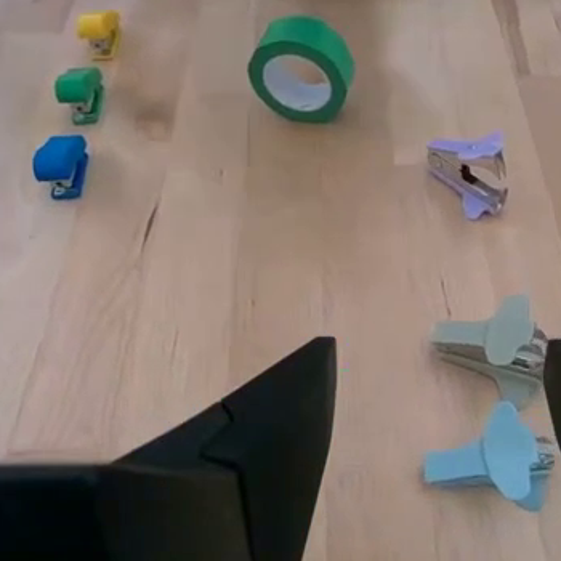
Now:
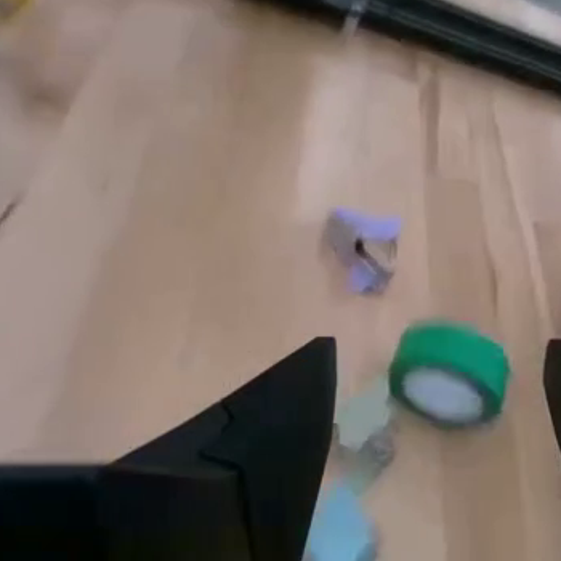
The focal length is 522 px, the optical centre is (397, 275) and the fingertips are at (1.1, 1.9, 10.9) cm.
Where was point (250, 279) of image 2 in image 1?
[367, 230]
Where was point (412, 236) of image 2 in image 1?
[518, 147]
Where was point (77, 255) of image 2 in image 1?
[214, 244]
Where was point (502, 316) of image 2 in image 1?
out of view
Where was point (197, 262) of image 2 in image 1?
[316, 224]
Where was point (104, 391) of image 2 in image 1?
[265, 358]
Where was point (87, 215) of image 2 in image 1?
[213, 207]
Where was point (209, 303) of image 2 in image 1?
[335, 261]
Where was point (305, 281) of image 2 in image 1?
[420, 219]
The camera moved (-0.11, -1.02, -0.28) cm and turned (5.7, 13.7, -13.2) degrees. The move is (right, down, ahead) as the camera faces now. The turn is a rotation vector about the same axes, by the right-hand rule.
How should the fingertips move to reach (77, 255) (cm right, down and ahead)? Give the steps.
Same point in image 1: (214, 244)
Lens distortion: small
Without the rotation = (214, 244) rotated by (-5.7, -13.7, 13.2) degrees = (68, 234)
Shift in y = 234 − 255 = -21 px
Pixels from centre = 234 − 275 = -41 px
Depth = (focal length × move down − pixels from centre × move ahead) ÷ shift = (522 × (-1.02) − (-41) × (-0.28)) ÷ (-21) = (-532.44 − 11.48) ÷ (-21) = -543.92 ÷ (-21) = 25.9 cm
Right of the camera = (x − centre x) × depth ÷ focal length = (77 − 397) × 25.9 ÷ 522 = -15.9 cm
Down from the camera = (y − centre y) × depth ÷ focal length = (255 − 275) × 25.9 ÷ 522 = -1.0 cm
Offset = (right, down, depth) − fingertips = (-15.9, -1.0, 25.9) − (1.1, 1.9, 10.9) = (-17.0, -2.9, 15.0) cm
If I closed now, would that point be between the fingertips? no
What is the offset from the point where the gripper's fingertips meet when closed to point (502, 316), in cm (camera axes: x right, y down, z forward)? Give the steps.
Same point in image 1: out of view, so can't triangulate
Estimated depth ≈ 35.0 cm
Right of the camera = (x − centre x) × depth ÷ focal length = (502 − 397) × 35.0 ÷ 522 = 7.0 cm
Down from the camera = (y − centre y) × depth ÷ focal length = (316 − 275) × 35.0 ÷ 522 = 2.7 cm
Offset = (right, down, depth) − fingertips = (7.0, 2.7, 35.0) − (1.1, 1.9, 10.9) = (5.9, 0.8, 24.1) cm
If I closed now, would that point be between the fingertips? no
